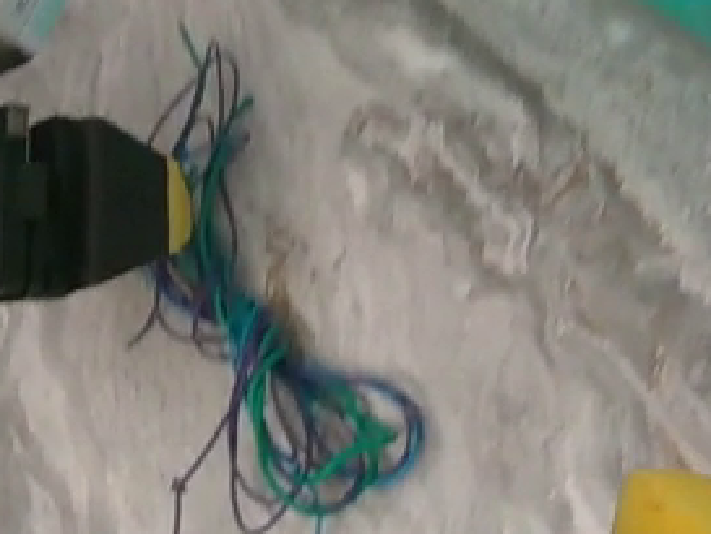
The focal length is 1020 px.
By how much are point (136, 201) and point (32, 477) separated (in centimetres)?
14.0

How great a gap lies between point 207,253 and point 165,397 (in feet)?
0.199

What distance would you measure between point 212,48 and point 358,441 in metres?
0.205

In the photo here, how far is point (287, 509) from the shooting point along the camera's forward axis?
0.368 m

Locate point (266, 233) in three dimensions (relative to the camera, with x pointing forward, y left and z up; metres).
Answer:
(0.417, 0.037, 0.014)

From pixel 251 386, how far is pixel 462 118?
132 millimetres

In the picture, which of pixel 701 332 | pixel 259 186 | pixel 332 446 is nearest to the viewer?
pixel 701 332

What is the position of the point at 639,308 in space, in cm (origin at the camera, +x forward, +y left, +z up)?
(34.7, -9.2, -1.2)

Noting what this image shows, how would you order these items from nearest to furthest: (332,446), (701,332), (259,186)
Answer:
(701,332) → (332,446) → (259,186)

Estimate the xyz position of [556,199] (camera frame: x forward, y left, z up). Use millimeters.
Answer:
(373, -71, 25)

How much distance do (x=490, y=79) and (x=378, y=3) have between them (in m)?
0.070

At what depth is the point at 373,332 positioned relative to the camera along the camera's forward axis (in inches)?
15.03

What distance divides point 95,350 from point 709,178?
0.249 m

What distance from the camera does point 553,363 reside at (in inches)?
13.83

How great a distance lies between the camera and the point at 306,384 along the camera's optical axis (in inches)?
15.10

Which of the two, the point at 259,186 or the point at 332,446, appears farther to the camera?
the point at 259,186

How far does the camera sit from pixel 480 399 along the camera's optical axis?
14.04 inches

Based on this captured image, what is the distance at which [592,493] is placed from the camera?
0.331m

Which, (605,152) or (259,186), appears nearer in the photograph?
(605,152)

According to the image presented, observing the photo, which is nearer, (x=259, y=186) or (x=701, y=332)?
(x=701, y=332)

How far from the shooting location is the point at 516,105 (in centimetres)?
39.4

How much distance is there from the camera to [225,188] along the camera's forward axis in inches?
17.12

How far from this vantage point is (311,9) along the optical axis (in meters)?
0.455
